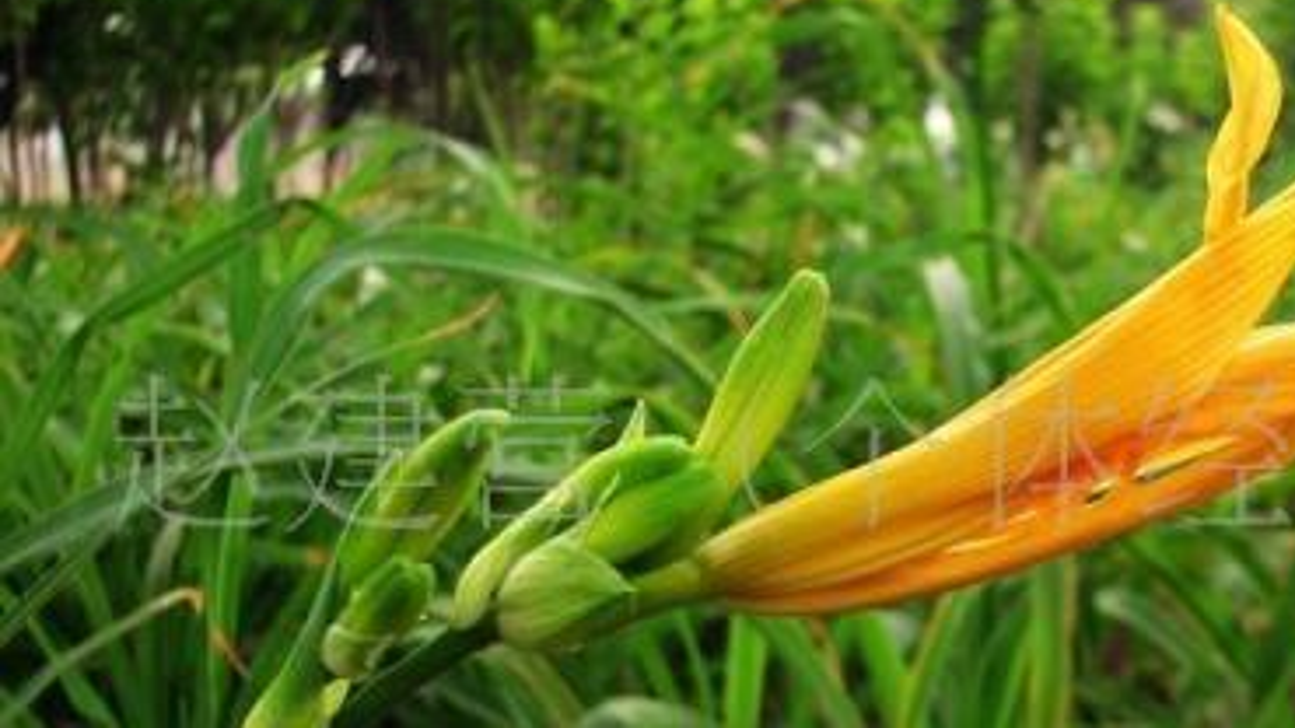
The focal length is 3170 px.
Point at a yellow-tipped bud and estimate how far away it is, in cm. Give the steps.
Location: (764, 383)
Edge pixels: (708, 519), (817, 274)
Span in pixels = √((817 - 708)² + (519 - 274)²) = 268 px
Physical span ≈ 3.1 cm
Distance from the camera = focal length · physical span / span in pixels = 3170 · 3.1 / 268 = 36.7 cm
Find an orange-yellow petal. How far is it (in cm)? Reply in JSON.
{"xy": [1191, 449], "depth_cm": 36.3}
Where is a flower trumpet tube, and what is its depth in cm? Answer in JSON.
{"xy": [1132, 390], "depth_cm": 36.3}
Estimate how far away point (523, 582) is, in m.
0.352
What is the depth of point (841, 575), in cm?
36.6
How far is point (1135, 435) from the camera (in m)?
0.363
